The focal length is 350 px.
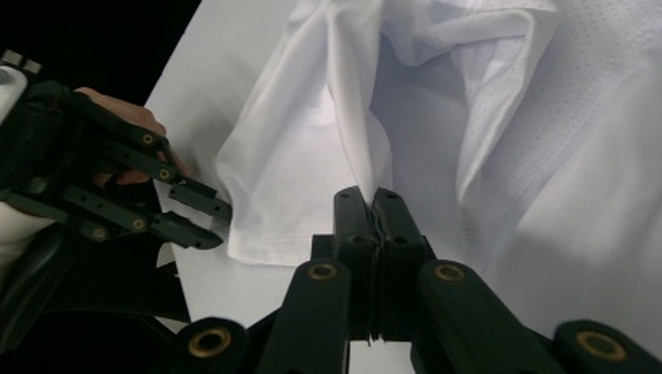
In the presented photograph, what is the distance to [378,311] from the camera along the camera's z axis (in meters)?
0.08

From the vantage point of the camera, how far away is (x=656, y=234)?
0.09 meters

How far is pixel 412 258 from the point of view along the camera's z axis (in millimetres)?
75

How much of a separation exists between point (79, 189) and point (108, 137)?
3.4 centimetres

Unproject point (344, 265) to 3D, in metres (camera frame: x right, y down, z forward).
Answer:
(0.003, 0.016, 0.071)

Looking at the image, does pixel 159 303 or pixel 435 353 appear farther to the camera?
pixel 159 303

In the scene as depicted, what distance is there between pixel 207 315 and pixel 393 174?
0.494 ft

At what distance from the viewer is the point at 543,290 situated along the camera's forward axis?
4.03 inches

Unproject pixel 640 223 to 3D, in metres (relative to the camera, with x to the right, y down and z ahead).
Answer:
(0.080, 0.009, 0.091)

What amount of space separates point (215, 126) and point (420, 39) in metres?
0.20

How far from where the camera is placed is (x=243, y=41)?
0.30 m

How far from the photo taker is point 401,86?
0.16 metres

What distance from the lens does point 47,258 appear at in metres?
0.32

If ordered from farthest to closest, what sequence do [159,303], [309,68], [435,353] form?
[159,303], [309,68], [435,353]

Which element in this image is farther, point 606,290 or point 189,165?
point 189,165

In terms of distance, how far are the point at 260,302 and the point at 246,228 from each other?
0.04 m

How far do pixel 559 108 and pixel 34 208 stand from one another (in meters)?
0.26

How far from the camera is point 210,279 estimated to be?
226mm

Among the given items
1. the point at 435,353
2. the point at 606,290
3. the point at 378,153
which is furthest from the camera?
the point at 378,153

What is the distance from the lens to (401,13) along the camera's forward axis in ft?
0.41

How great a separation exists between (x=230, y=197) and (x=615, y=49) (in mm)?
202

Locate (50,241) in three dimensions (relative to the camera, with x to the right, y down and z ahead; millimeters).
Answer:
(-255, 49, 314)

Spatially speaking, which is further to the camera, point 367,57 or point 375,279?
point 367,57
